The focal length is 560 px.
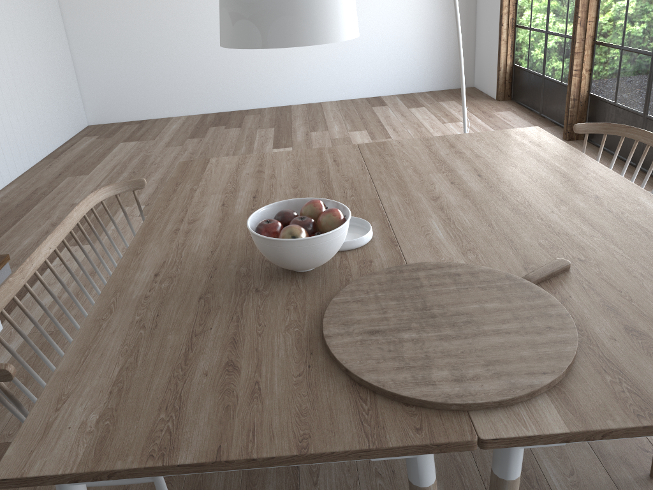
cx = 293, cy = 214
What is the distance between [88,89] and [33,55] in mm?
1242

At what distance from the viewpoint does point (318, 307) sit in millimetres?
1527

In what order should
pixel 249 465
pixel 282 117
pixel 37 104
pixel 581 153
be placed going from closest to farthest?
pixel 249 465
pixel 581 153
pixel 37 104
pixel 282 117

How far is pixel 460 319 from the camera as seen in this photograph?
1.38 m

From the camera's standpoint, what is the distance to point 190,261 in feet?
6.09

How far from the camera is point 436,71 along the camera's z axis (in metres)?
7.46

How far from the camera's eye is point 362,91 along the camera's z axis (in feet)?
24.8

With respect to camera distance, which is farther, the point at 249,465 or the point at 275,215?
the point at 275,215

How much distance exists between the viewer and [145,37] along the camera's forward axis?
286 inches

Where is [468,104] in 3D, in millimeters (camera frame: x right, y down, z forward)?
(2051, -1294, 6641)

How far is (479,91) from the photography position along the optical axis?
285 inches

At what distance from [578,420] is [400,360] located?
1.19 feet

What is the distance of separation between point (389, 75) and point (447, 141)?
193 inches

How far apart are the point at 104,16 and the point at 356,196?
6090mm

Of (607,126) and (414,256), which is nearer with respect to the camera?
(414,256)

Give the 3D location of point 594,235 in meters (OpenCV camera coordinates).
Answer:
(0.93, 0.06, 1.75)

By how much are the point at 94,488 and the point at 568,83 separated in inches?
186

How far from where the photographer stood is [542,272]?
60.7 inches

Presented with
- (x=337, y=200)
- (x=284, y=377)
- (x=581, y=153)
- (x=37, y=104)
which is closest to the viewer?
(x=284, y=377)

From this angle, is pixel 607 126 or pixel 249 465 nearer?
pixel 249 465

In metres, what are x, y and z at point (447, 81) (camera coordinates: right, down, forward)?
(2.04, -1.78, 7.52)

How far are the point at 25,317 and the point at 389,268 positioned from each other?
2325 mm

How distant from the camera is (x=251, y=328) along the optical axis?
1462 mm
